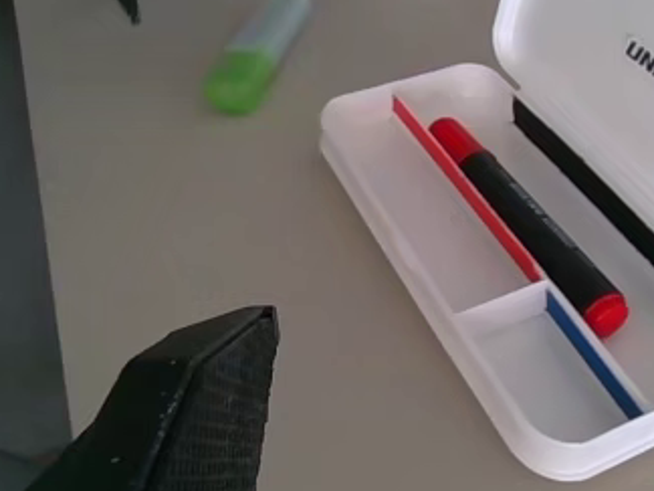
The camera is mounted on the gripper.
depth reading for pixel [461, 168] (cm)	31.2
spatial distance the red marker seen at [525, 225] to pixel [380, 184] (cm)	6.9
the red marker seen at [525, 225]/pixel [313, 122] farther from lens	pixel [313, 122]
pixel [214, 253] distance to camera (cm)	31.5
